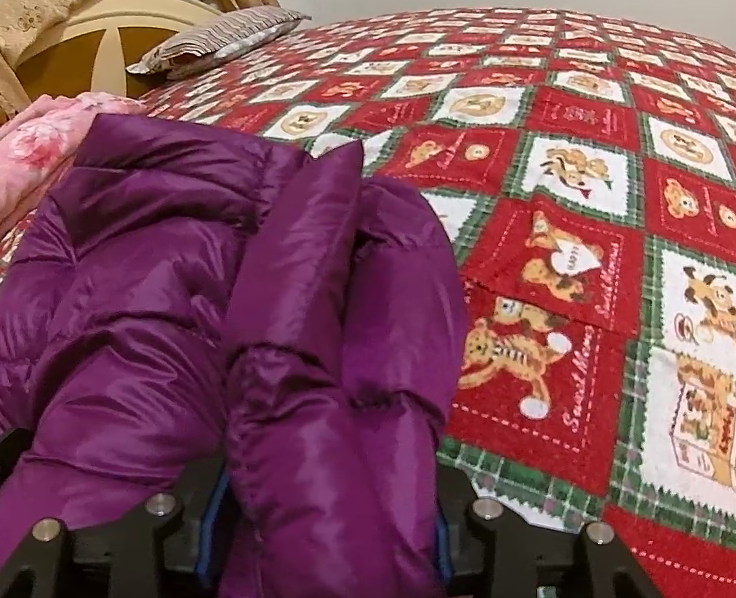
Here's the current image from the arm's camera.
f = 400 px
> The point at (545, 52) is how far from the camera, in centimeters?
45 centimeters.
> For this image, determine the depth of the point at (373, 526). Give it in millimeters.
68 millimeters.
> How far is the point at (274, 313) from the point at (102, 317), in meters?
0.07 meters.
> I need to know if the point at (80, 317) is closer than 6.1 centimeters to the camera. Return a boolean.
False
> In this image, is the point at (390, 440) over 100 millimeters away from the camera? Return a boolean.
False
